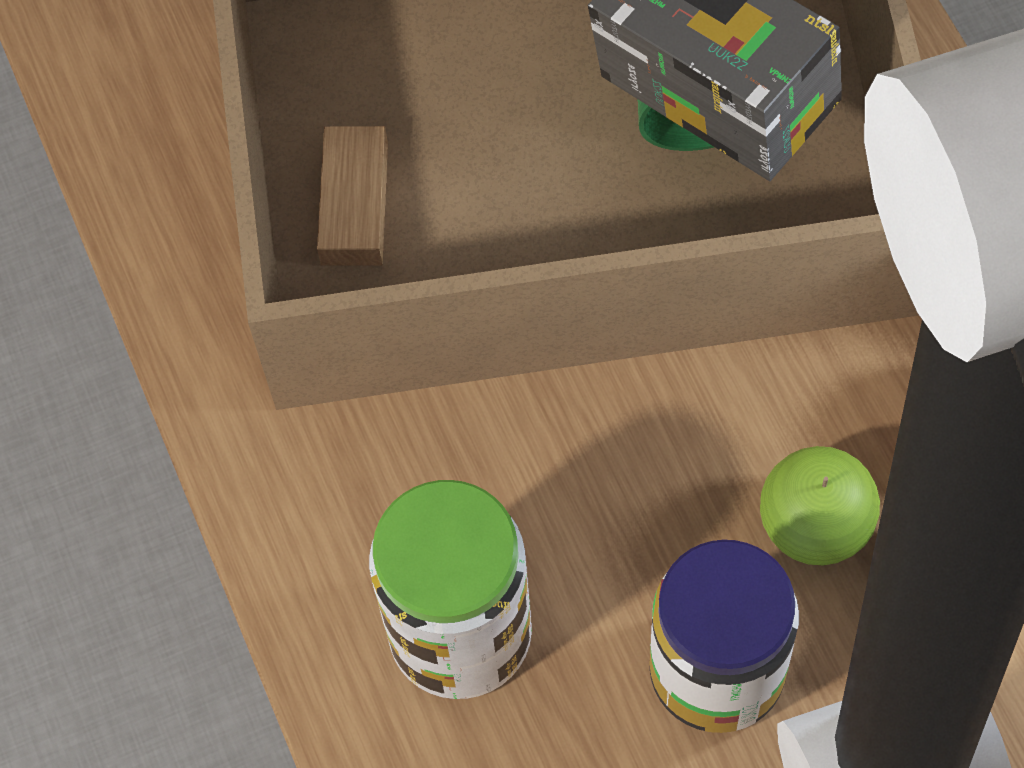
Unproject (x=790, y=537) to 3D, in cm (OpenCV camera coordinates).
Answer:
(15.6, 8.6, 129.5)

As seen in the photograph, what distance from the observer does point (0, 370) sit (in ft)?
7.427

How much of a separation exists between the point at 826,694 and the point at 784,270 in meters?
0.240

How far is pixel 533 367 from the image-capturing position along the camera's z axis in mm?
1386

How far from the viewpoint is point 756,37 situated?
1.290m

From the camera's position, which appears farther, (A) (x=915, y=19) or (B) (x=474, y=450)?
(A) (x=915, y=19)

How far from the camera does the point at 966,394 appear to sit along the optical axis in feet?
2.380

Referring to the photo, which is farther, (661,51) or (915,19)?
(915,19)

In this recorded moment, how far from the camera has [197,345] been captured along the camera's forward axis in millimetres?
1407

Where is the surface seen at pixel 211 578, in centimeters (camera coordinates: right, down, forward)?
(-28.1, 18.2, 216.7)

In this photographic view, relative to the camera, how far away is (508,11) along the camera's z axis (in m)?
1.494

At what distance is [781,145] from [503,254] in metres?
0.198

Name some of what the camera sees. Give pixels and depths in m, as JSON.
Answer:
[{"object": "box", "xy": [725, 70], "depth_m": 1.283}, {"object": "block", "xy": [352, 196], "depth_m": 1.416}]

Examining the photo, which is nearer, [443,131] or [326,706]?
[326,706]

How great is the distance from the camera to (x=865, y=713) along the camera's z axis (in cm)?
100.9

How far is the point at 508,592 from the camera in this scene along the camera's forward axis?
47.32 inches

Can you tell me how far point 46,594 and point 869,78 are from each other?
105.6 centimetres

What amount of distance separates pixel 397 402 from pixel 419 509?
19.1cm
